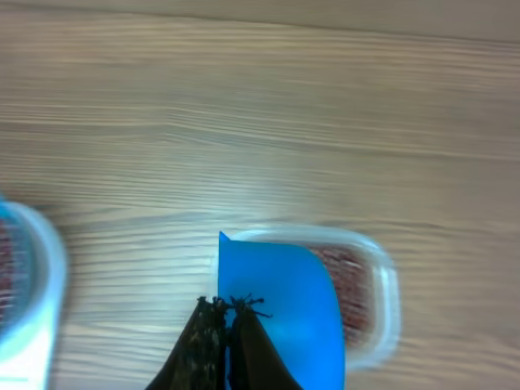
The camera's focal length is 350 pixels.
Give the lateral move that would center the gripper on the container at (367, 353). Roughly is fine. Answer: 11 centimeters to the right, approximately.
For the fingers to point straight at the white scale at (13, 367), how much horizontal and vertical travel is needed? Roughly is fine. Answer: Slide 20 centimeters to the left and 21 centimeters down.
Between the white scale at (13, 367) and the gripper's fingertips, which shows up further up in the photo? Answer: In the photo, the gripper's fingertips appear further up.
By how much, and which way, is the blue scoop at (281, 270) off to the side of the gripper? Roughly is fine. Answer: Something like 2 centimeters to the right.
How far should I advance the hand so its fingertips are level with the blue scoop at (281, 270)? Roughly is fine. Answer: That'd be 5 centimeters.
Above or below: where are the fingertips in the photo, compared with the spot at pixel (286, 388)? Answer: The fingertips appear above the spot at pixel (286, 388) in the photo.
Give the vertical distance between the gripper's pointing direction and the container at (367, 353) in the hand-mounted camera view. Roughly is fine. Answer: Looks like 18 centimeters down.
